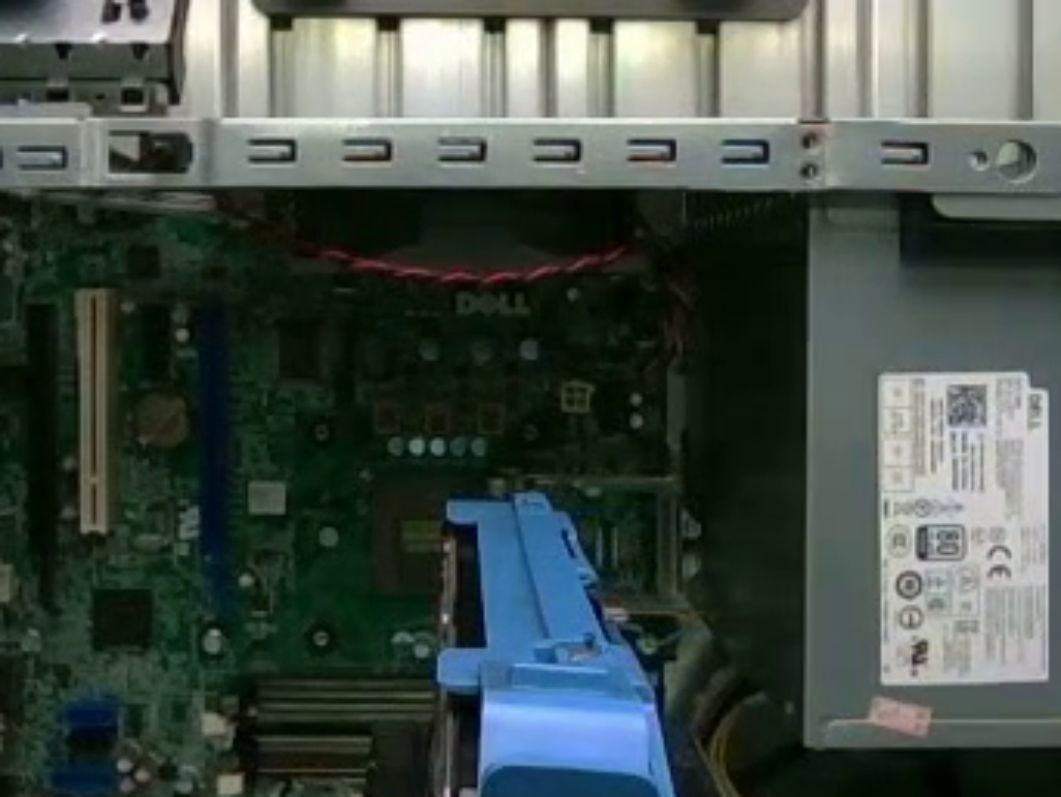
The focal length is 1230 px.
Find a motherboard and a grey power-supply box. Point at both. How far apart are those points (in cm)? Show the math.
Motherboard: pixel (302, 482), depth ≈ 44.3 cm
Grey power-supply box: pixel (950, 482), depth ≈ 30.3 cm
Difference across the image ≈ 17.9 cm
Depth difference = 44.3 - 30.3 = 14.0 cm
Total distance = √(difference across the image² + depth difference²) = √(17.9² + 14.0²) = 22.7 cm
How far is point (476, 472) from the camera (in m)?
0.443
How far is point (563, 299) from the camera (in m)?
0.442
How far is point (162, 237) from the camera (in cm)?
44.1
